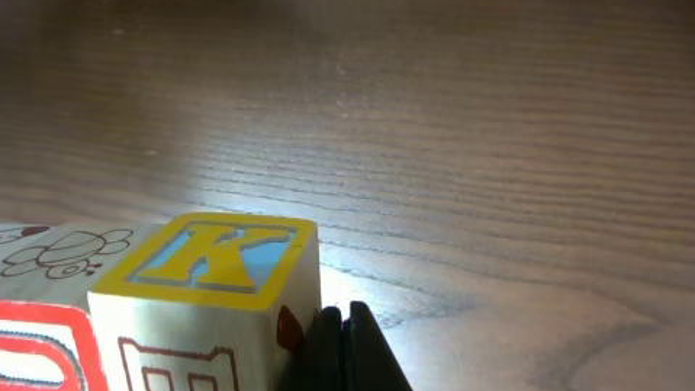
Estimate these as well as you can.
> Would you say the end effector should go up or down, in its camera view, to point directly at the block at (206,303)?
up
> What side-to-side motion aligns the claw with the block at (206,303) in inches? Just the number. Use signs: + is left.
+0.8
